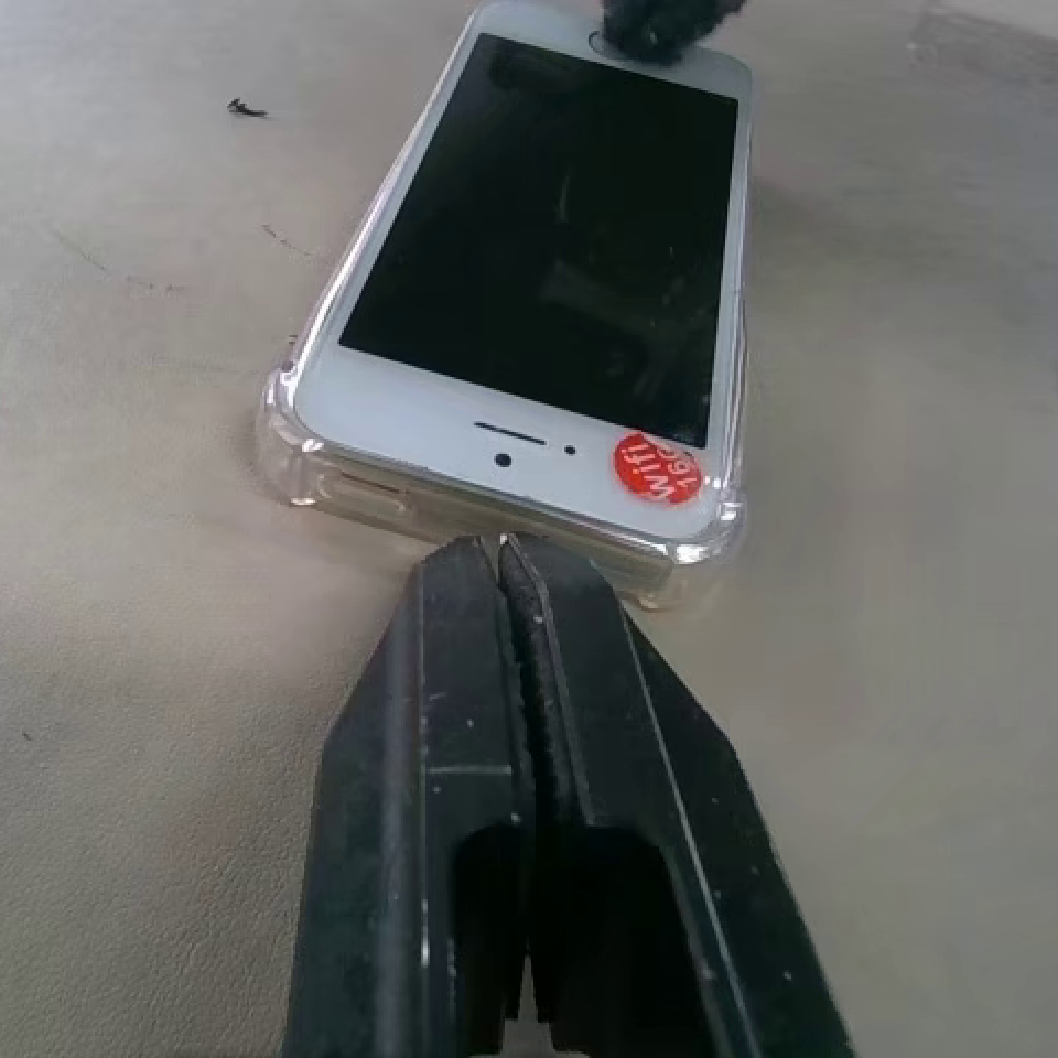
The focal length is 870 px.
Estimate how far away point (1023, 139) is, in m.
0.20
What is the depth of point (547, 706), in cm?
6.6
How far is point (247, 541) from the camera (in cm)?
10.7
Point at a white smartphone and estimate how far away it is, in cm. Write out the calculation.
Pixel: (527, 340)
Edge pixels: (372, 209), (740, 314)
Apparent size = sqrt((740 - 372)^2 + (314 - 209)^2) = 383 px
Real size ≈ 5.7 cm
Depth = focal length * real size / apparent size = 870 * 5.7 / 383 = 12.9 cm
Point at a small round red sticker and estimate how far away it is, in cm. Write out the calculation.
Pixel: (664, 474)
Edge pixels: (615, 454), (696, 489)
Apparent size = sqrt((696 - 615)^2 + (489 - 454)^2) = 88 px
Real size ≈ 1.1 cm
Depth = focal length * real size / apparent size = 870 * 1.1 / 88 = 10.9 cm
